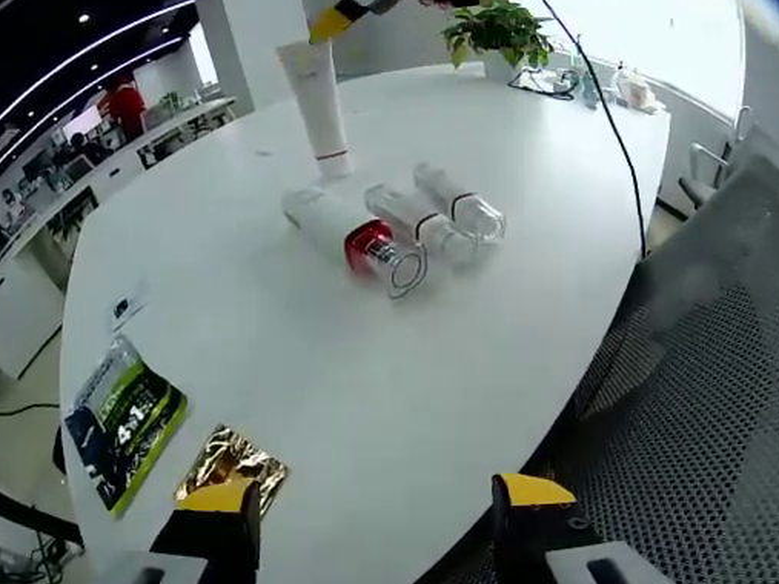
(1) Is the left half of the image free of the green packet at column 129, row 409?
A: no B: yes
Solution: A
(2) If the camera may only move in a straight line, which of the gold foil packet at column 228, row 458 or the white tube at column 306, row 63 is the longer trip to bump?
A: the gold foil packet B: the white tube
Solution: B
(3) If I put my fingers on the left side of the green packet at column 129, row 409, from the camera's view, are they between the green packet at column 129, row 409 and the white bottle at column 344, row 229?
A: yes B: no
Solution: B
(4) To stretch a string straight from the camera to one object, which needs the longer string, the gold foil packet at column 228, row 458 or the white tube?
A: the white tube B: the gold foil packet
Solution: A
